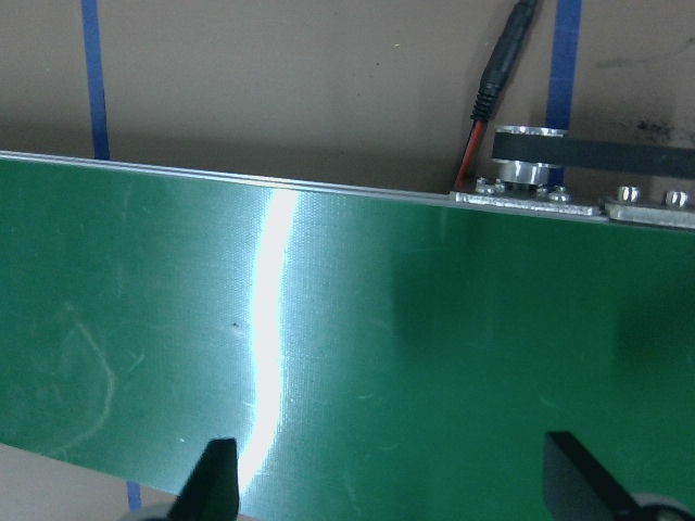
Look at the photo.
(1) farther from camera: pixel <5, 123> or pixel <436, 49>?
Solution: Pixel <5, 123>
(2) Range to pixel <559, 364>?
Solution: ~0.176 m
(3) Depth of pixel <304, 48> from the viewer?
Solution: ~0.242 m
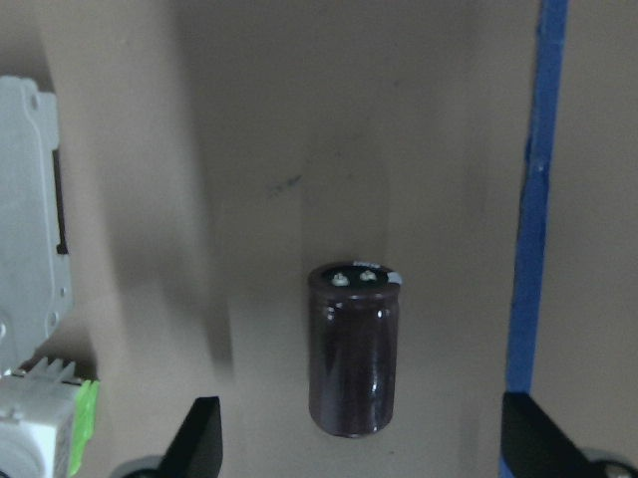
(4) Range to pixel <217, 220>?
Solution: ~0.156 m
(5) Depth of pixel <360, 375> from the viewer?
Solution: ~0.145 m
